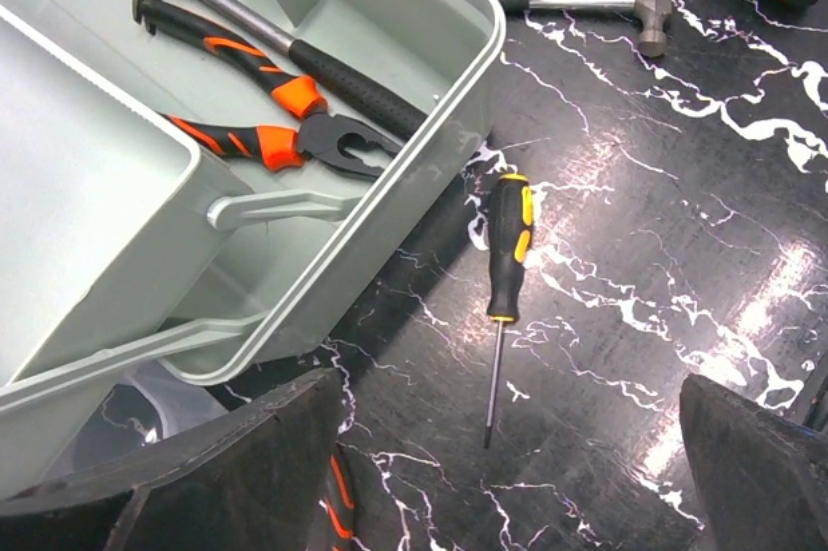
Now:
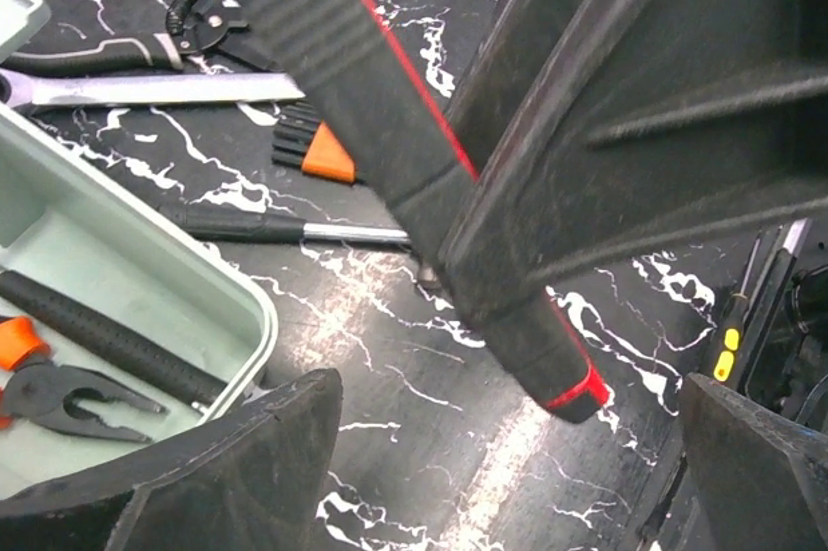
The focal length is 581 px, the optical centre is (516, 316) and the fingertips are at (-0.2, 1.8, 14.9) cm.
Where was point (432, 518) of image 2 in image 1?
[641, 278]
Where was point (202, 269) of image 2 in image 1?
out of view
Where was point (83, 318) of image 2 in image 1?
[350, 76]
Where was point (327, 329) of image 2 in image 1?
[546, 96]
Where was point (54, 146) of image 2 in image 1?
out of view
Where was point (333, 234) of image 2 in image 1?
[556, 2]
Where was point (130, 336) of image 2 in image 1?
[382, 90]
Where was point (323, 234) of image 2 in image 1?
[546, 3]
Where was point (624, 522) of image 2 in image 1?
out of view
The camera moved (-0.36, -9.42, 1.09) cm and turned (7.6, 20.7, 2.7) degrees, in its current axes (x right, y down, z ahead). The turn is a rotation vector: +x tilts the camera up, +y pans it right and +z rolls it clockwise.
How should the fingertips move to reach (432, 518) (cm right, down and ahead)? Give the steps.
Same point in image 1: (641, 278)
Lens distortion: small
Corrected for the turn = (641, 278) rotated by (-7.6, -20.7, -2.7) degrees = (428, 355)
Shift in y = 355 − 518 = -163 px
Pixels from centre = 355 − 316 = 39 px
Depth = (focal length × move down − pixels from centre × move ahead) ÷ shift = (581 × (-9.42) − 39 × 1.09) ÷ (-163) = (-5473.02 − 42.51) ÷ (-163) = -5515.53 ÷ (-163) = 33.8 cm
Right of the camera = (x − centre x) × depth ÷ focal length = (432 − 516) × 33.8 ÷ 581 = -4.9 cm
Down from the camera = (y − centre y) × depth ÷ focal length = (518 − 316) × 33.8 ÷ 581 = 11.8 cm
From the fingertips = (right, down, depth) − fingertips = (-4.9, 11.8, 33.8) − (-0.2, 1.8, 14.9) = (-4.7, 10.0, 18.9) cm
Between the fingers? no
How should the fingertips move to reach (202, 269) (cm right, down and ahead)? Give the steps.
Same point in image 1: out of view, so can't triangulate
Depth ≈ 24.2 cm
Right of the camera = (x − centre x) × depth ÷ focal length = (202 − 516) × 24.2 ÷ 581 = -13.1 cm
Down from the camera = (y − centre y) × depth ÷ focal length = (269 − 316) × 24.2 ÷ 581 = -2.0 cm
From the fingertips = (right, down, depth) − fingertips = (-13.1, -2.0, 24.2) − (-0.2, 1.8, 14.9) = (-12.9, -3.8, 9.3) cm
Between the fingers? no
